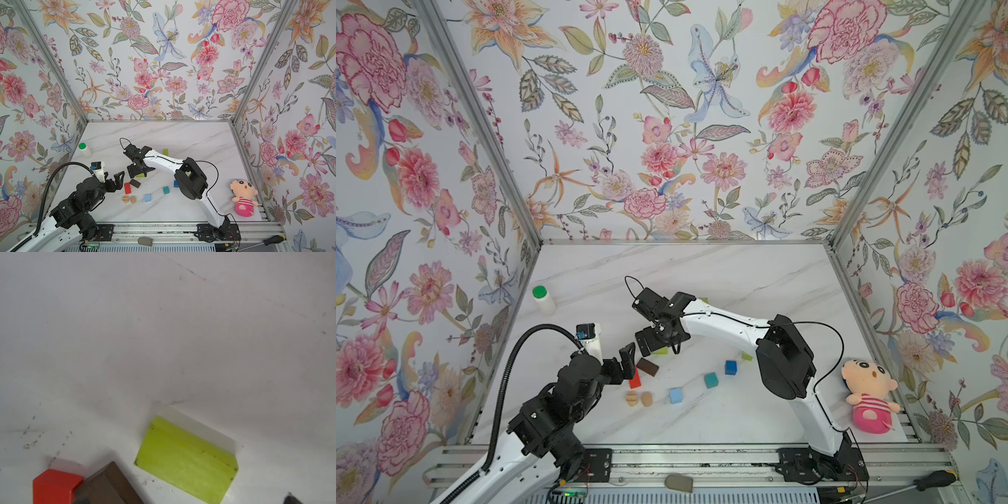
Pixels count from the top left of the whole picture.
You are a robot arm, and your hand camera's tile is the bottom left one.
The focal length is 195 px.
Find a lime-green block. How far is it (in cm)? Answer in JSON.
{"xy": [186, 463], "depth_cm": 12.1}
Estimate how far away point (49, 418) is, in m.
0.14
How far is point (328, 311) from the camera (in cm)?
11.0
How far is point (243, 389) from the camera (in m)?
0.12
